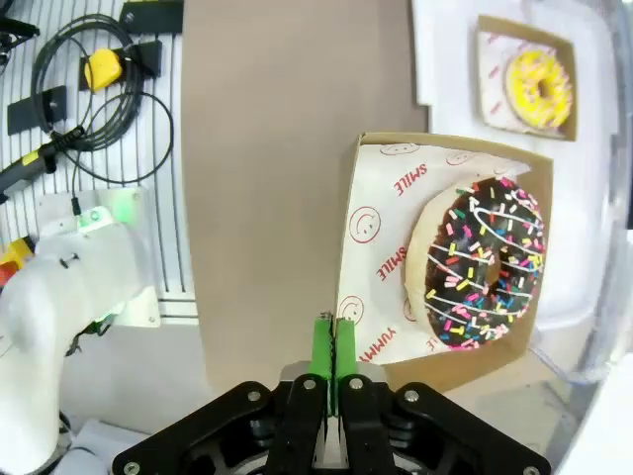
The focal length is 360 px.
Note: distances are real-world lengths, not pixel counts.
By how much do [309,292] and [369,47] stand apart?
0.939 ft

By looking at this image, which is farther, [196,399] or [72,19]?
[196,399]

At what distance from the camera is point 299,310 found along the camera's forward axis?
0.422 m

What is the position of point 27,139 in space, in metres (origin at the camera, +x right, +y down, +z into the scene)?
(-0.531, -0.191, 0.470)

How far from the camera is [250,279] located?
0.409m

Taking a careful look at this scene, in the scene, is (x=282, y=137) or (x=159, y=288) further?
(x=159, y=288)

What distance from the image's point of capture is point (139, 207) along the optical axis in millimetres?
517

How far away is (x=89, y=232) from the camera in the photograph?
44.4 centimetres

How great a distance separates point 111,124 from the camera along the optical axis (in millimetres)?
477

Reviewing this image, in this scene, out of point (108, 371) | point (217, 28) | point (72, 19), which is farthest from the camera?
point (108, 371)

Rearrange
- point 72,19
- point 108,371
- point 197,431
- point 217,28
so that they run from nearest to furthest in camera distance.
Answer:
point 197,431 < point 217,28 < point 72,19 < point 108,371

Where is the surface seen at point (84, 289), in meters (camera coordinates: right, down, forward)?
(-0.297, 0.055, 0.381)

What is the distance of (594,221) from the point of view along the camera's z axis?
1.335 feet

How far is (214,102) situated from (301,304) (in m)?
0.250

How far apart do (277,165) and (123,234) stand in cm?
30.1

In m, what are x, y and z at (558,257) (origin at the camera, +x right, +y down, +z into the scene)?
(0.325, 0.017, 0.418)

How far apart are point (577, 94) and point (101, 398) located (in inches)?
80.31

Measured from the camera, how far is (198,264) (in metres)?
0.402

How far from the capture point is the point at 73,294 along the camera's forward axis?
35.9 centimetres

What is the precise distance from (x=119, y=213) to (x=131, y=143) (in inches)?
4.43

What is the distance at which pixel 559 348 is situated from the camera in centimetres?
46.7

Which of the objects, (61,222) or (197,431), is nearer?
(197,431)

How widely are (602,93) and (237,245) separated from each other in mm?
533
